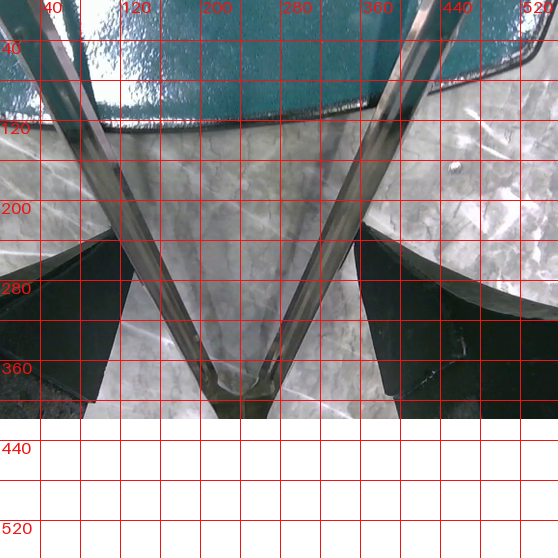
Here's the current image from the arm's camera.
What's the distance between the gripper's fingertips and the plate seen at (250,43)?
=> approximately 7.1 cm
